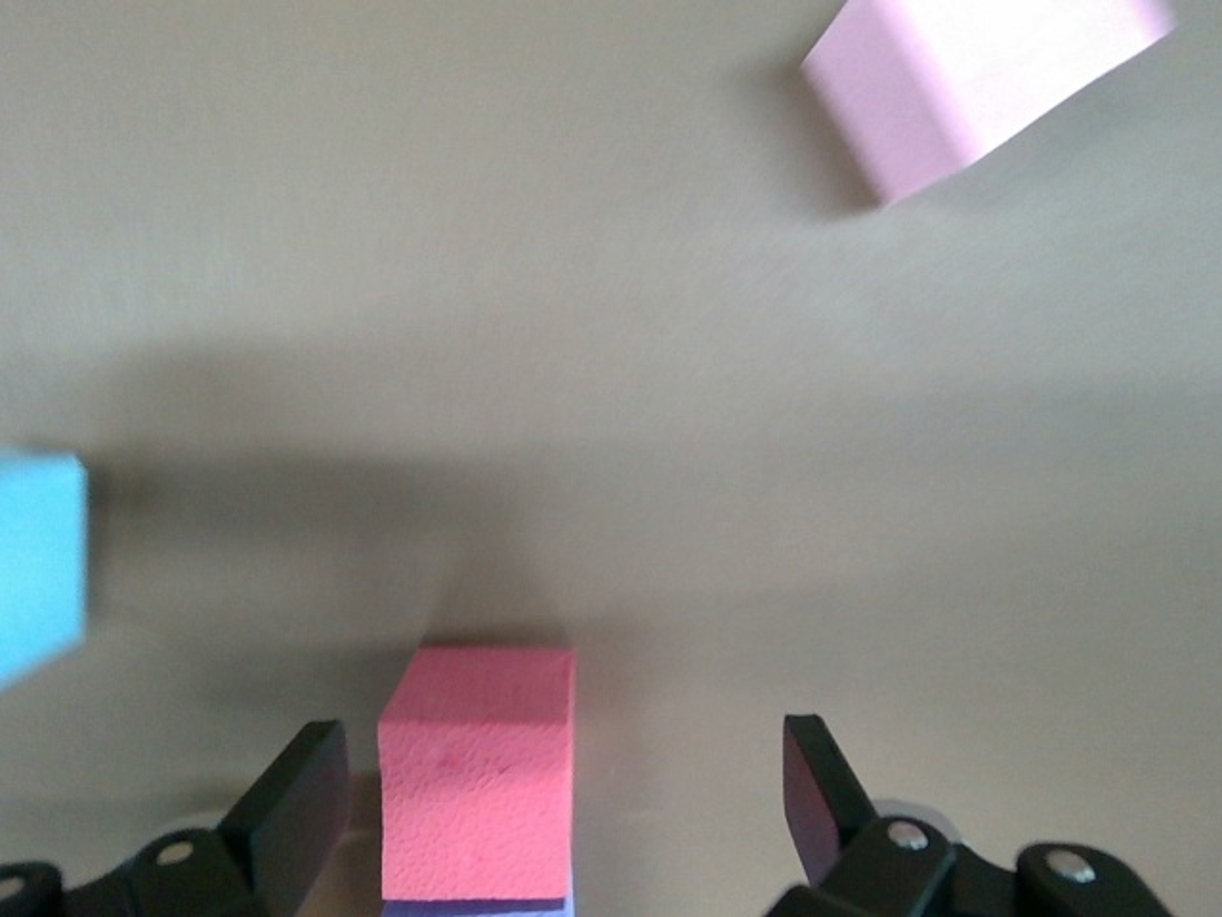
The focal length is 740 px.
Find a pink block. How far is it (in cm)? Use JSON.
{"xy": [478, 717], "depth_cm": 22.8}
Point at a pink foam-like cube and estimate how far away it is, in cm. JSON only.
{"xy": [927, 85], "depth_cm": 21.1}
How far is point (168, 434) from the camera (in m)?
0.268
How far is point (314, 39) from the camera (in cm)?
25.4
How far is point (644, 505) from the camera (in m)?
0.280
